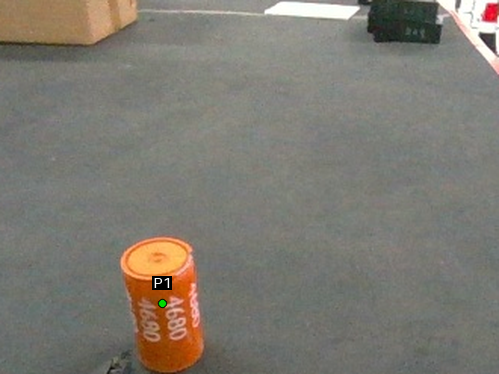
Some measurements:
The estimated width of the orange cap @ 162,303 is 0.041 m.
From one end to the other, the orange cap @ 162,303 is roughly 0.092 m.
